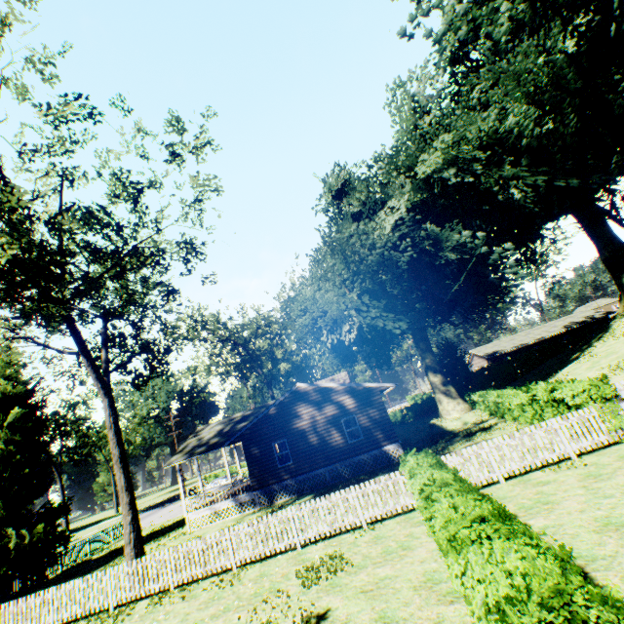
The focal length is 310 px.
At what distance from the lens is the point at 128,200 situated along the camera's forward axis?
49.4 feet

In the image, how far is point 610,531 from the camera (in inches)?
253

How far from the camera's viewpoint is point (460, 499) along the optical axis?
6082mm

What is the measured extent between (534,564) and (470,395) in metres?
26.9

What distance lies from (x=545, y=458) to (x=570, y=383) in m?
3.05

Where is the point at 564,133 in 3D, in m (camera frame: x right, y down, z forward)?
(17.00, -12.07, 21.05)

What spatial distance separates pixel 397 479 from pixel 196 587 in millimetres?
8125

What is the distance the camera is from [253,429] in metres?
21.9

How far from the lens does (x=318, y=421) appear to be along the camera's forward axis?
69.8ft

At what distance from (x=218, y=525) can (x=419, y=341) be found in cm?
2202

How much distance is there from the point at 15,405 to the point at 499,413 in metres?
33.3

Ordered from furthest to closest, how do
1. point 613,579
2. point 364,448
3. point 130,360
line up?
point 364,448
point 130,360
point 613,579

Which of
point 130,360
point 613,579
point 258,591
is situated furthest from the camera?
point 130,360

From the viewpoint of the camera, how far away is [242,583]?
10109 mm

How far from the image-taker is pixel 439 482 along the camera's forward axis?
709cm

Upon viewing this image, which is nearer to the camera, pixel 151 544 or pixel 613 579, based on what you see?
pixel 613 579

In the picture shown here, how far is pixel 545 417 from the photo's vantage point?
559 inches

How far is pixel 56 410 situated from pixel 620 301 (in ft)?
214

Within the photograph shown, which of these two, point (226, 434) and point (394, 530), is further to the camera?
point (226, 434)

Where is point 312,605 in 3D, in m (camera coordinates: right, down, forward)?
(0.01, 7.07, 7.51)

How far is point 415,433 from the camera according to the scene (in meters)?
27.9

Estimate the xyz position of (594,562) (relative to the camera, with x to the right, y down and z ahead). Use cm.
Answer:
(521, 462, 576)

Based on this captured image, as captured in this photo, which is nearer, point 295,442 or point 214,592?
point 214,592
